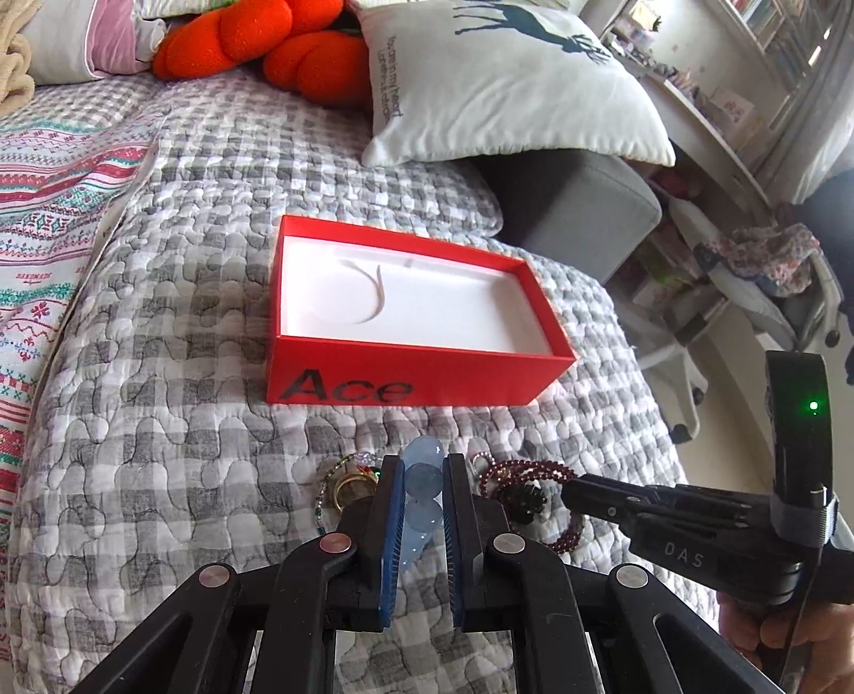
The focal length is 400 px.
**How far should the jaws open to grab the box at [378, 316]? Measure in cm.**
10.9

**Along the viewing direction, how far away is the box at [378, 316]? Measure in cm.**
22.3

